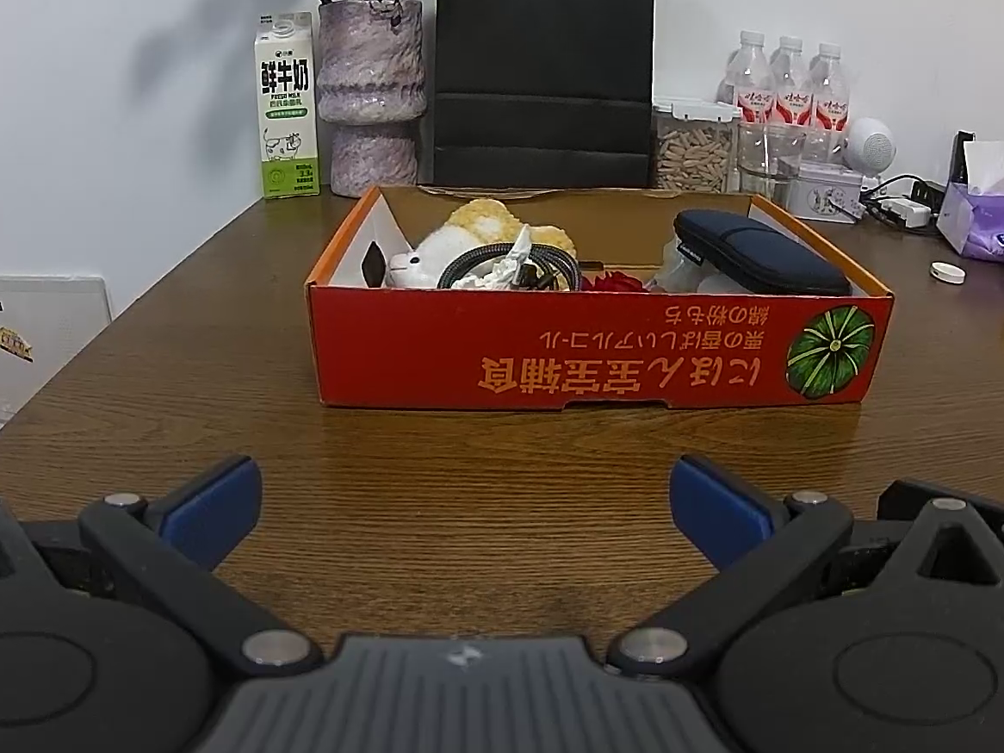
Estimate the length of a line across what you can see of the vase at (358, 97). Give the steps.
Real size: about 12.9 cm
Opposite edges: (317, 99), (425, 95)
Size in pixels = sqrt((425 - 317)^2 + (99 - 95)^2) = 108 px
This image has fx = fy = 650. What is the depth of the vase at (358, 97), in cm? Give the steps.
Depth = focal length * real size / size in pixels = 650 * 12.9 / 108 = 77.6 cm
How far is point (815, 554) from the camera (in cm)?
7.5
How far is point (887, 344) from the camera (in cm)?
41.0
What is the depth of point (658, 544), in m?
0.248
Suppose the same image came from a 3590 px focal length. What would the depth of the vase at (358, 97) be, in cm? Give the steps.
Depth = focal length * real size / size in pixels = 3590 * 12.9 / 108 = 428.8 cm
